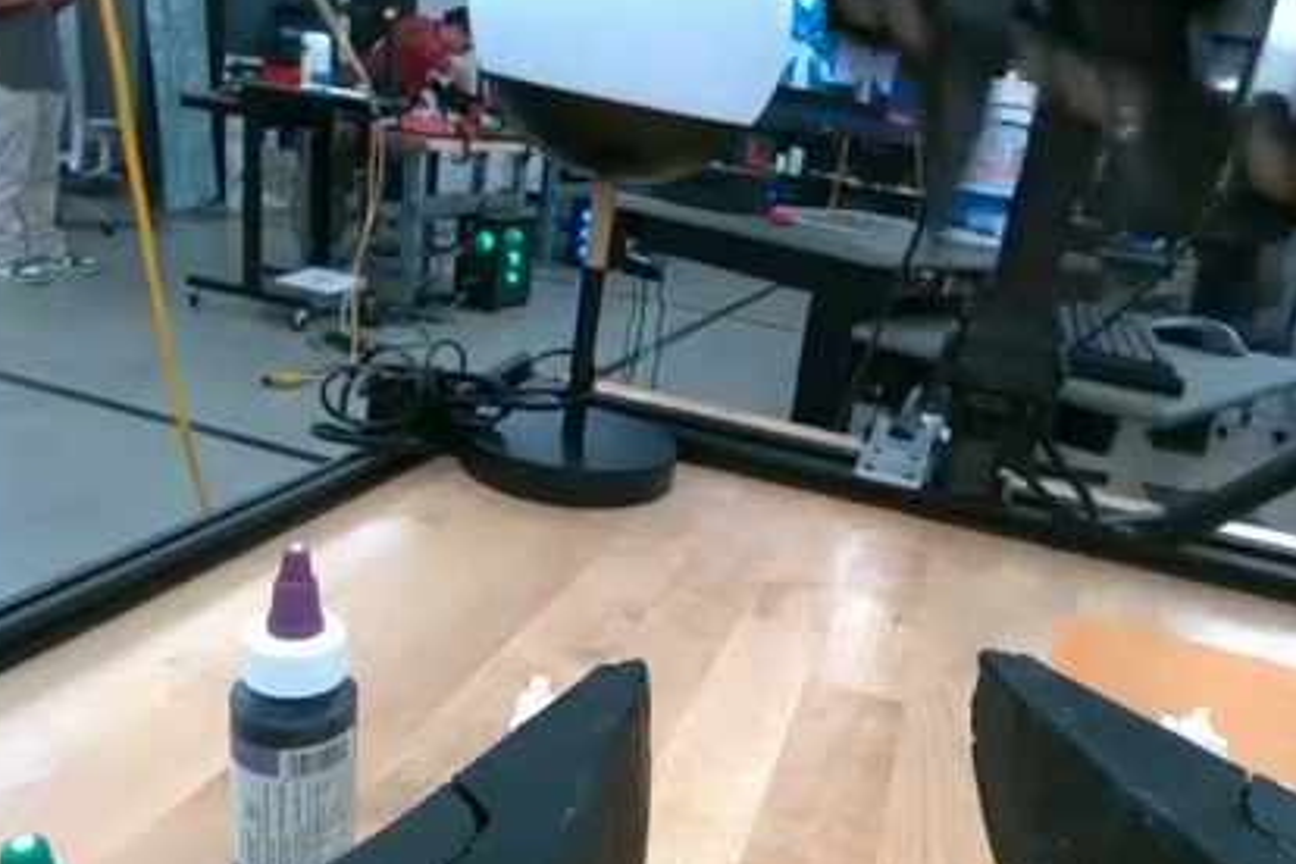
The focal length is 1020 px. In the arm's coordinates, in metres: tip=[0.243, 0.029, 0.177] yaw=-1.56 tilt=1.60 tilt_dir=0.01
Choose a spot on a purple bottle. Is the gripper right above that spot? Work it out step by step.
Purple bottle: pixel (289, 752)
Spot straight below the gripper: below the image
Offset right in the image ≈ -0.107 m
Offset up in the image ≈ 0.144 m
Image right, in the arm's axes = (cos(yaw), sin(yaw)) = (cos(-1.56), sin(-1.56)) = (0.011, -1.000)
Image up, in the arm's axes = (-sin(yaw), cos(yaw)) = (1.000, 0.011)
Move = offset right × image right + offset up × image up = -0.107 × (0.011, -1.000) + 0.144 × (1.000, 0.011) = (0.143, 0.109) m
Goal = tip + move = (0.243, 0.029) + (0.143, 0.109) = (0.386, 0.138) m
Length of the move = √(0.143² + 0.109²) = 0.180 m
Lined up (within 0.02 m)? 0.180 ≥ 0.02, so no
